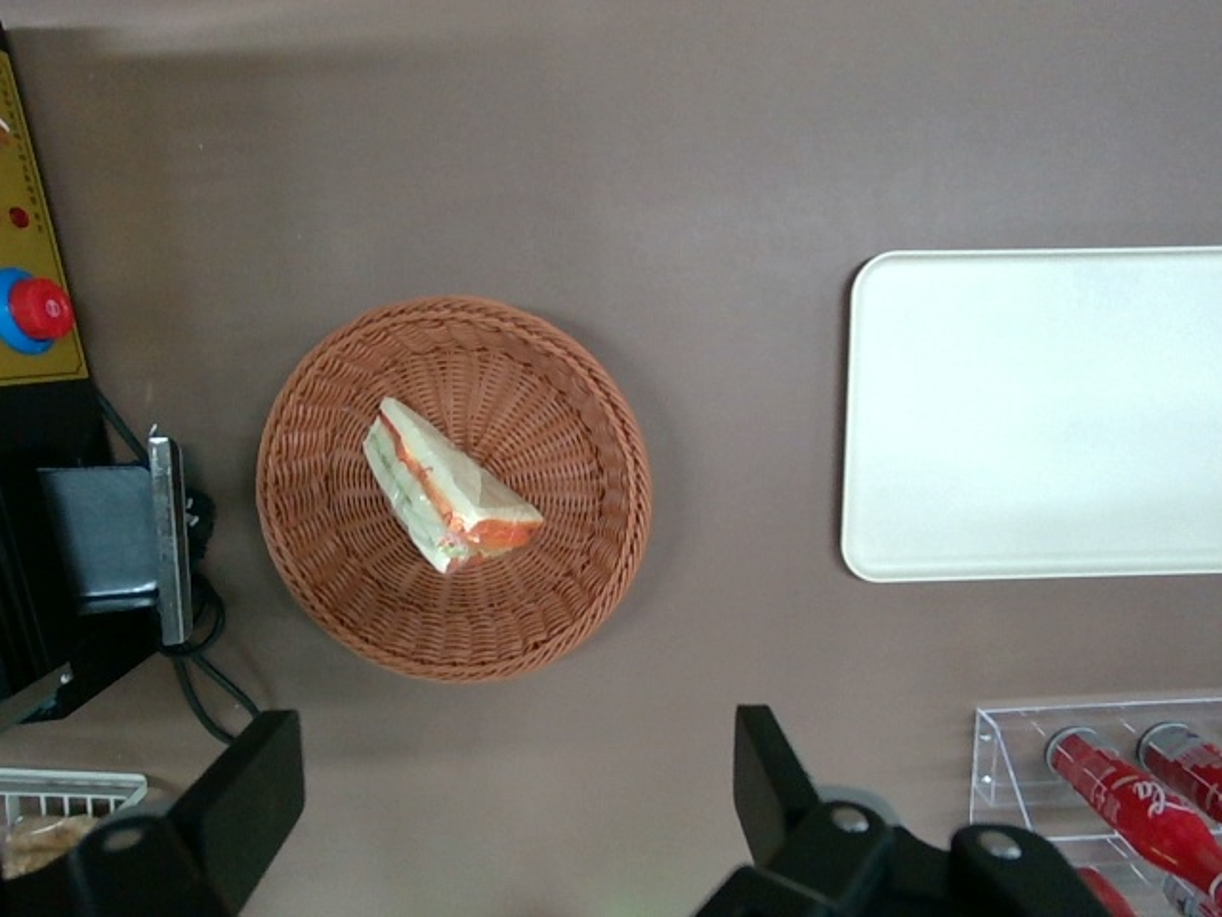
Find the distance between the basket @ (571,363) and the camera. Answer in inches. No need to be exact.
21 inches
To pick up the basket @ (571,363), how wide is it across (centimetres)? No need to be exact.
29 centimetres
